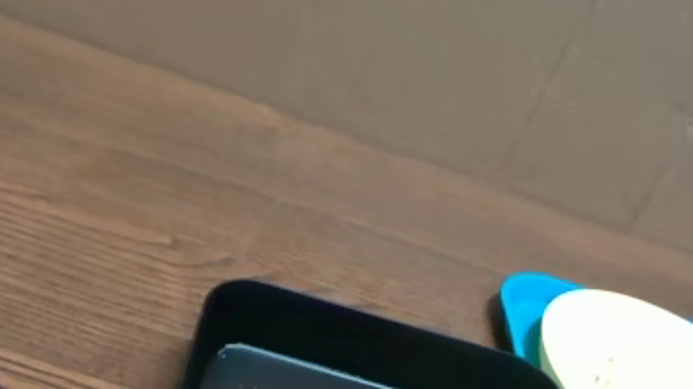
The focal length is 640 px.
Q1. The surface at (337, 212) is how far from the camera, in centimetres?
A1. 49.5 centimetres

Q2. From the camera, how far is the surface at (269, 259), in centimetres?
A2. 41.4 centimetres

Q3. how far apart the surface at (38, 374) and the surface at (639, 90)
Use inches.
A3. 21.6 inches

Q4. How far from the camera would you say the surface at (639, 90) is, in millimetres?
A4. 597 millimetres

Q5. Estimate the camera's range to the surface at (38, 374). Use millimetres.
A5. 281 millimetres

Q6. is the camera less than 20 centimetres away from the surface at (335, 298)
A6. no

